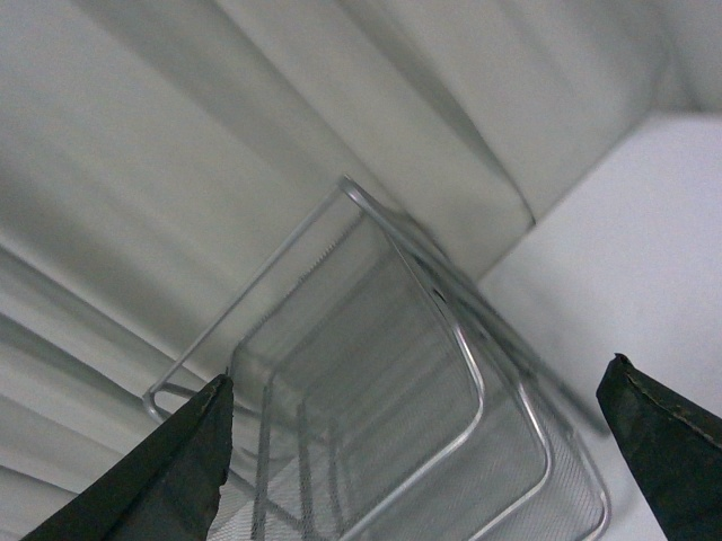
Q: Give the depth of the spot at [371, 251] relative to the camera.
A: That's 544 mm.
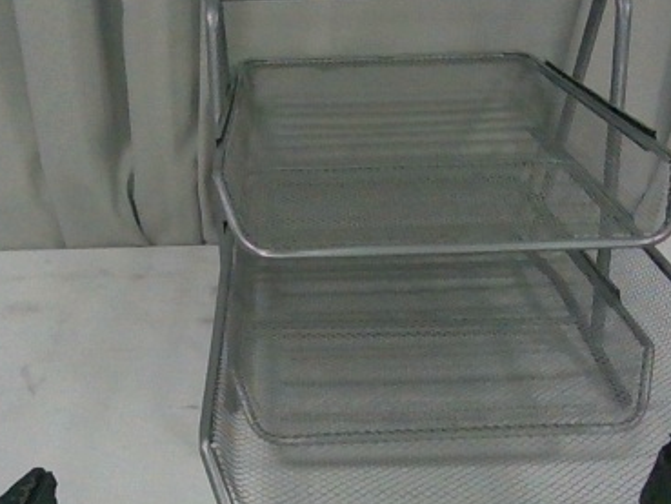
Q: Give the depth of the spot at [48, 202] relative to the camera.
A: That's 697 mm.
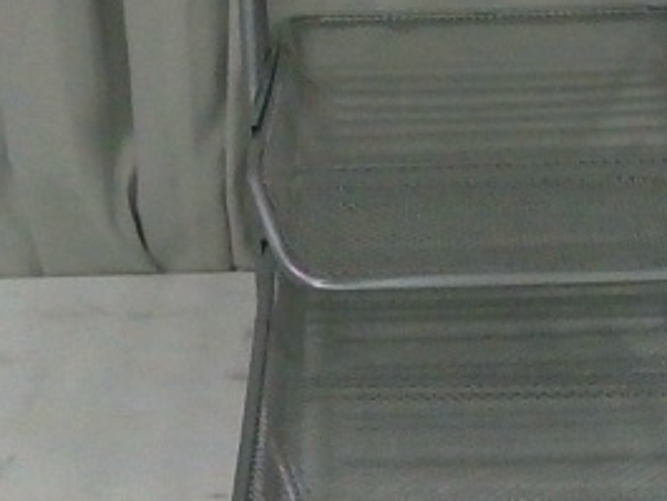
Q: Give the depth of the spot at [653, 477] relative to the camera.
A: That's 530 mm.
